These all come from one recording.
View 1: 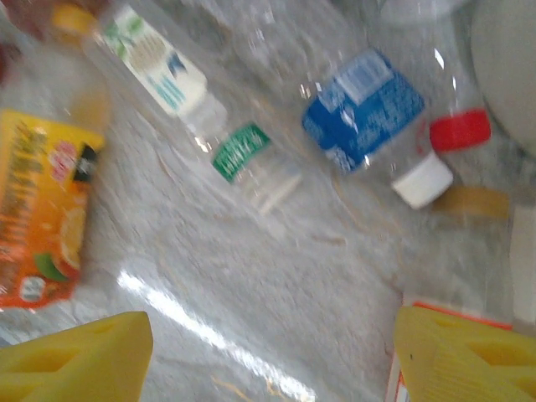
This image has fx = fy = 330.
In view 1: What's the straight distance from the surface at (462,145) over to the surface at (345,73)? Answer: About 3.3 inches, straight-line.
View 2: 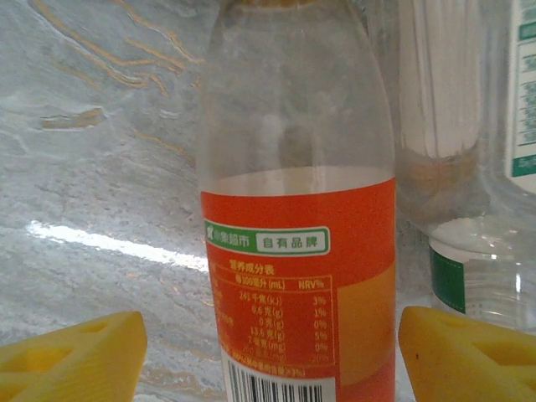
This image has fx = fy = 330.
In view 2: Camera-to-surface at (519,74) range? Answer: Around 2.6 inches.
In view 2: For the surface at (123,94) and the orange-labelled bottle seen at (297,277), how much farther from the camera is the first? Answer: Depth difference is 1.8 inches.
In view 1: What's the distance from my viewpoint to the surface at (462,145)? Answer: Around 7.6 inches.
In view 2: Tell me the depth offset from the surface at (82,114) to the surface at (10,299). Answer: by 0.8 inches
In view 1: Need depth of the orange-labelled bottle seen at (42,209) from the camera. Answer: About 8.2 inches from the camera.
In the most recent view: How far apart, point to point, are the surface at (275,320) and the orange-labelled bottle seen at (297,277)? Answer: approx 0.5 inches
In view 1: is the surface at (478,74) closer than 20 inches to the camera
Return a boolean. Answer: true
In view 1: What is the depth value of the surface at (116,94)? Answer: Roughly 10.3 inches from the viewpoint.
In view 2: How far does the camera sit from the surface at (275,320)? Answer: The surface at (275,320) sits about 3.1 inches away.
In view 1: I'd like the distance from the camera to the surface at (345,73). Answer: That's 7.0 inches.
